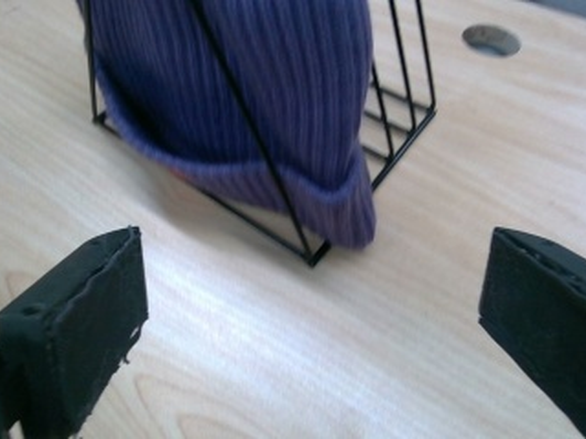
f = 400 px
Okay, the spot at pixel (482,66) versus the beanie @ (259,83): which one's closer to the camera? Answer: It's the beanie @ (259,83).
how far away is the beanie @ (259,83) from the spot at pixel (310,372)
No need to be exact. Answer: Approximately 134 millimeters.
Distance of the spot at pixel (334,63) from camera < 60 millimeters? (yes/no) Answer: no
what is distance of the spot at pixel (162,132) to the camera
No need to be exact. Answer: Roughly 237 millimeters from the viewpoint.
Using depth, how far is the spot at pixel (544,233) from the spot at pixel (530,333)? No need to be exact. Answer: It's about 190 millimeters.
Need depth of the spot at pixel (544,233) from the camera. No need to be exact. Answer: I'd estimate 240 millimeters.
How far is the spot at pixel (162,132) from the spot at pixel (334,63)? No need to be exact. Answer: Around 133 millimeters, point to point.
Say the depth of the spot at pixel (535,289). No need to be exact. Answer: Roughly 78 millimeters.
